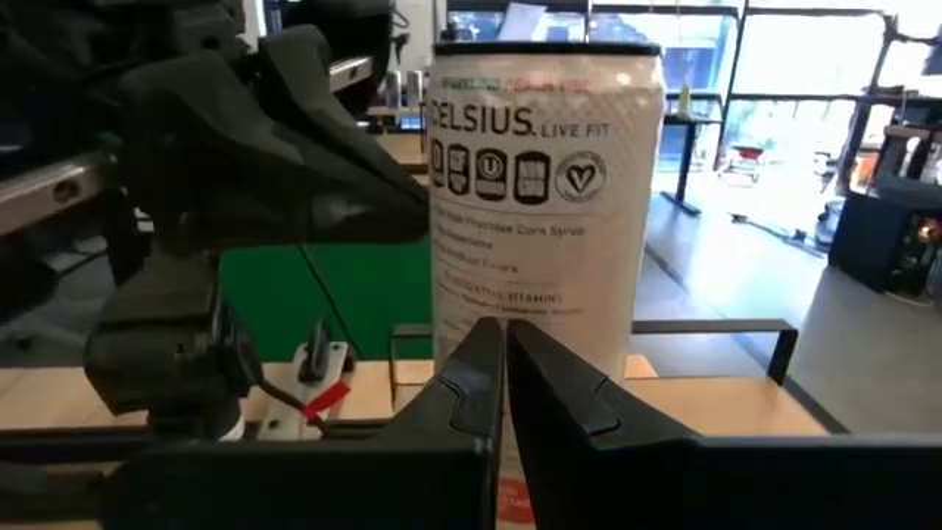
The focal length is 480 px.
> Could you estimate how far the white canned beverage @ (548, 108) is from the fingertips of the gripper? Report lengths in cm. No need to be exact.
~5 centimetres
